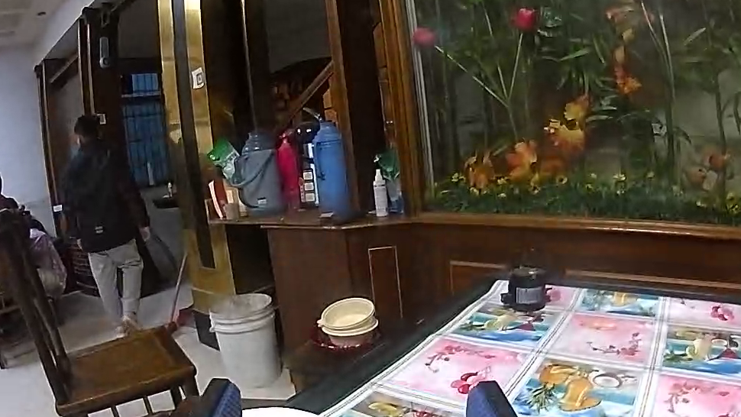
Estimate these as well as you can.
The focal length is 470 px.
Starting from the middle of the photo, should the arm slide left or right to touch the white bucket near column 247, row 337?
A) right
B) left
B
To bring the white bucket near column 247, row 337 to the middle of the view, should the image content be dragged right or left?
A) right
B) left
A
